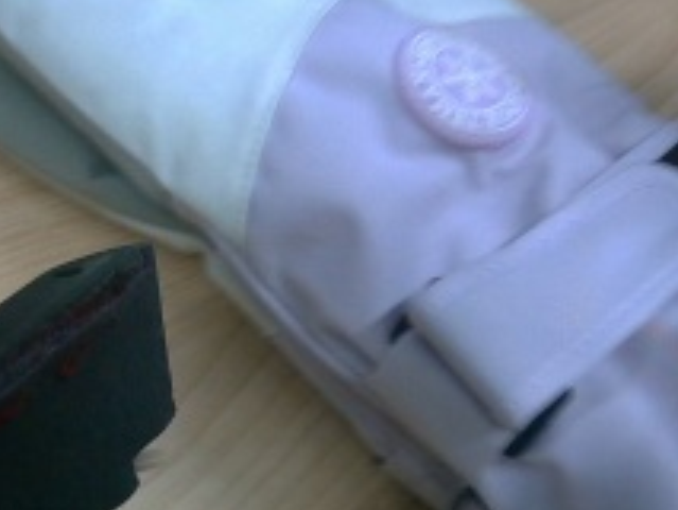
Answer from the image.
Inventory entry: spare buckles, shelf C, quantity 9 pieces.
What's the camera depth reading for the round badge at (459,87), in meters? From the lens, the round badge at (459,87) is about 0.136 m away.
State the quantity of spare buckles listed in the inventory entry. The entry lists 9 pieces.
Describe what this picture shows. A blurry close-up shows a lilac and pale mint fabric item with a strap and a round pinkish emblem, lying on a wood-grain surface, with a dark gripper finger at the lower left.
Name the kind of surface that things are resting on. They are resting on a light brown surface with a wood grain.
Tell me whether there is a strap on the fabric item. Yes, there is a lilac strap across the fabric item.
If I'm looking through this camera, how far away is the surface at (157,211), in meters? Measured from the camera, the surface at (157,211) is 0.179 m away.
